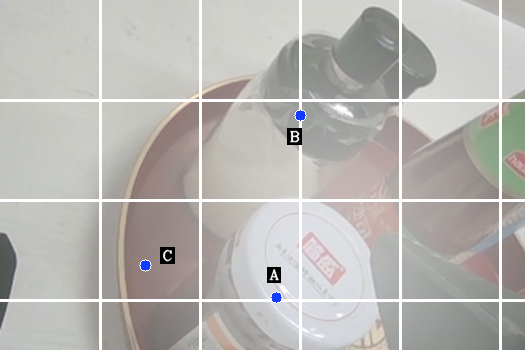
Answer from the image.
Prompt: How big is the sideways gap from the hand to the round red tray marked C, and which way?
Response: left: 0.027 m

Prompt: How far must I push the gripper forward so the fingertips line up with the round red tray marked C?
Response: about 0.082 m

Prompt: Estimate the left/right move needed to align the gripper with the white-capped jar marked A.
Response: right: 0.028 m

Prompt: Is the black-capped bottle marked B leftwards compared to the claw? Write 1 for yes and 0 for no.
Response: 0

